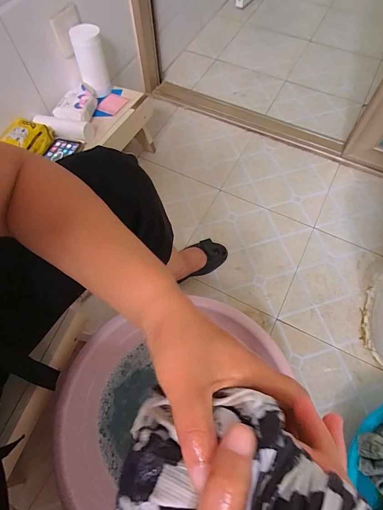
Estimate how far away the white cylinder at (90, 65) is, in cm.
74.5
